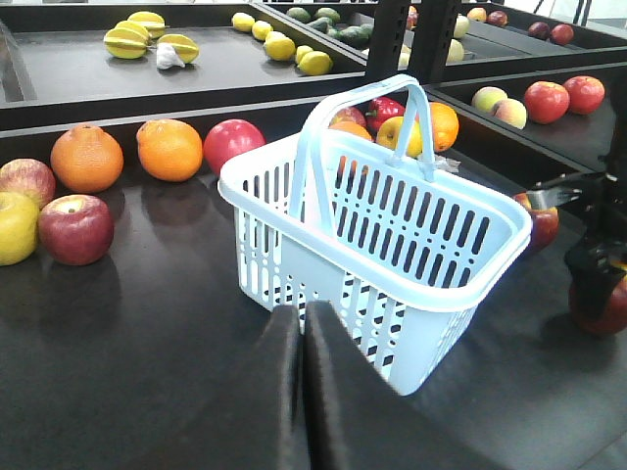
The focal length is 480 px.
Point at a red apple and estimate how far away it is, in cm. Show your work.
Pixel: (547, 100)
Edge pixels: (547, 81), (547, 122)
Span in pixels = 122 - 81 = 41 px
Physical span ≈ 9.1 cm
Distance from the camera = focal length * physical span / span in pixels = 480 * 9.1 / 41 = 106.5 cm
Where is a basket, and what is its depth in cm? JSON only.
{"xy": [390, 237], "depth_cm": 61.1}
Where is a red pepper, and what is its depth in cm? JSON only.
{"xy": [384, 108], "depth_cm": 93.8}
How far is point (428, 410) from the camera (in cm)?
44.8
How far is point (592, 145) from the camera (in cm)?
104.9
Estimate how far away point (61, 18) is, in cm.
132.6
